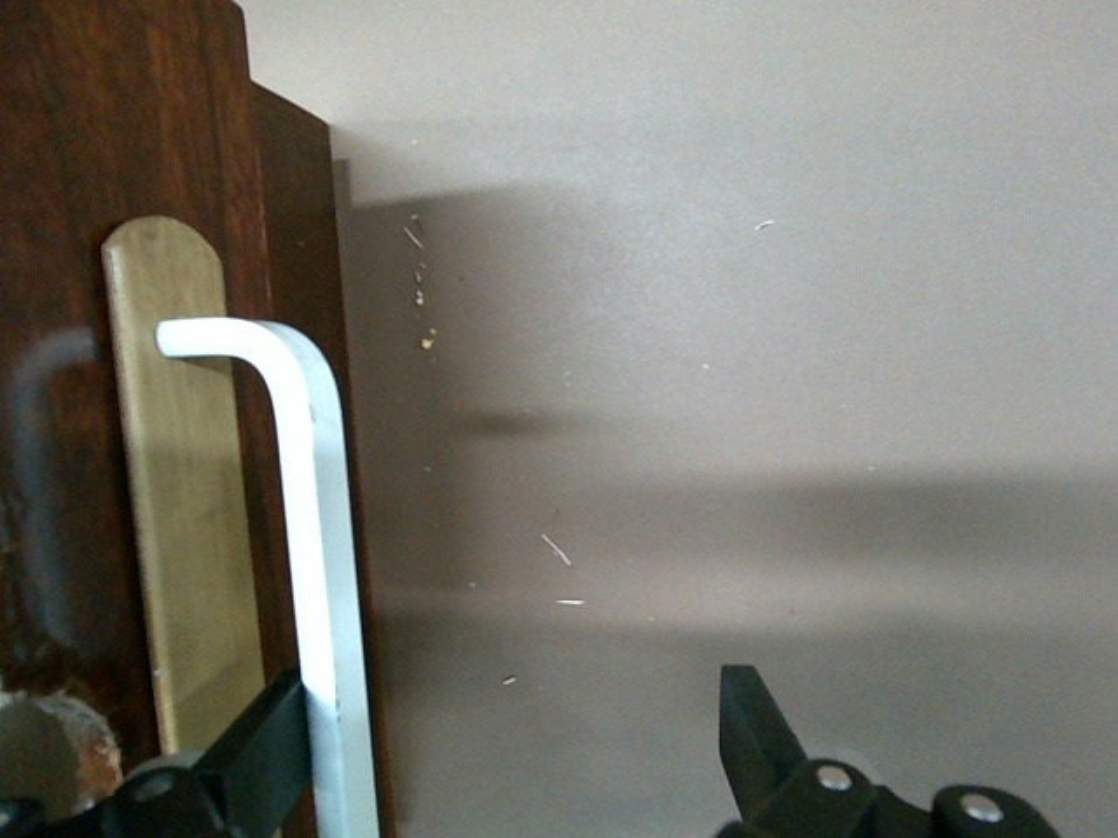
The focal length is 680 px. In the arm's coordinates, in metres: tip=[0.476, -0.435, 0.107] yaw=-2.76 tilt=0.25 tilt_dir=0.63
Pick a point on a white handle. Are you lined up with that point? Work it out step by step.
White handle: pixel (297, 374)
Spot straight below the gripper: (609, 536)
Offset right in the image: about -0.035 m
Offset up in the image: about 0.077 m
Image right, in the arm's axes = (cos(yaw), sin(yaw)) = (cos(-2.76), sin(-2.76)) = (-0.928, -0.372)
Image up, in the arm's axes = (-sin(yaw), cos(yaw)) = (0.372, -0.928)
Move = offset right * image right + offset up * image up = -0.035 * (-0.928, -0.372) + 0.077 * (0.372, -0.928) = (0.061, -0.058) m
Target = tip + move = (0.476, -0.435) + (0.061, -0.058) = (0.537, -0.493) m
Length of the move = sqrt(0.061^2 + (-0.058)^2) = 0.084 m
Lined up (within 0.02 m)? 0.084 >= 0.02, so no
